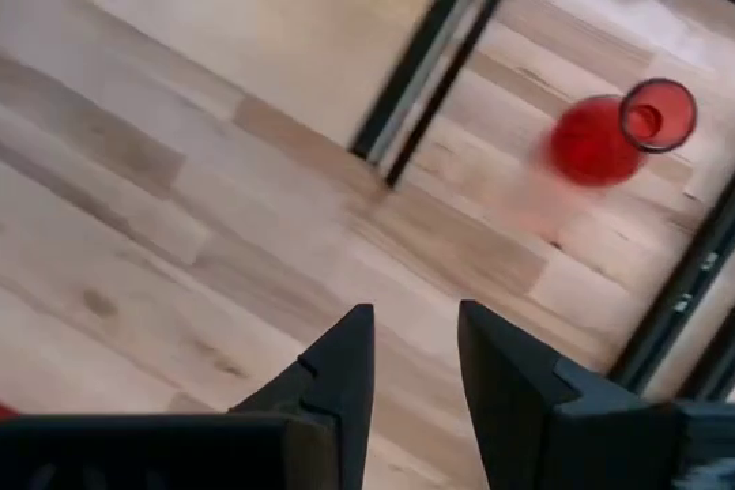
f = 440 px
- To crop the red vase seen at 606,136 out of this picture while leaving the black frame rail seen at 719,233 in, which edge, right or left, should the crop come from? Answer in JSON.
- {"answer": "left"}
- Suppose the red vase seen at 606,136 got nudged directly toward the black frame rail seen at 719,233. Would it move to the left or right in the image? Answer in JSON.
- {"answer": "right"}
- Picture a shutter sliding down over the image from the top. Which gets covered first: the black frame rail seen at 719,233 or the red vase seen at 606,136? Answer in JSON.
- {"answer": "the red vase"}
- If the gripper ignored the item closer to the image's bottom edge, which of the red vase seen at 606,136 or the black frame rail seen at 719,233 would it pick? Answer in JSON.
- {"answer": "the red vase"}
